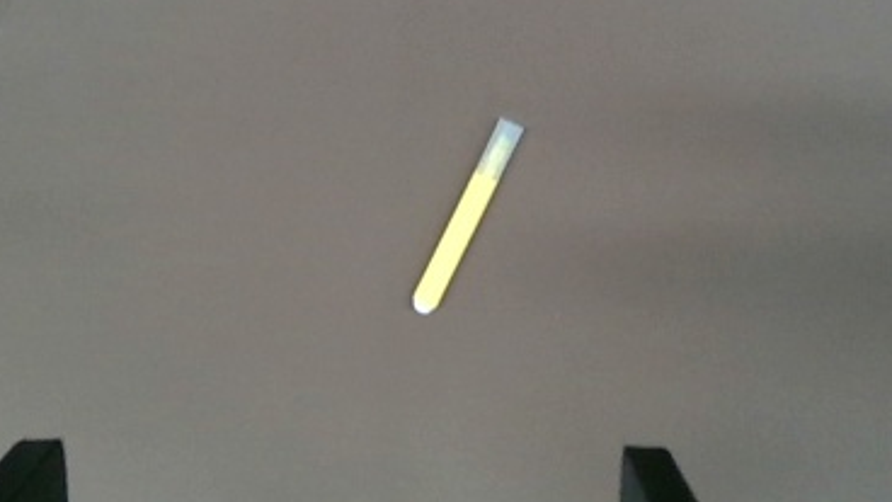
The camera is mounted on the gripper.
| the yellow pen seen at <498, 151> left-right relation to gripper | right |
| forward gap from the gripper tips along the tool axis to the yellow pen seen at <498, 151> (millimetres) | 399 |
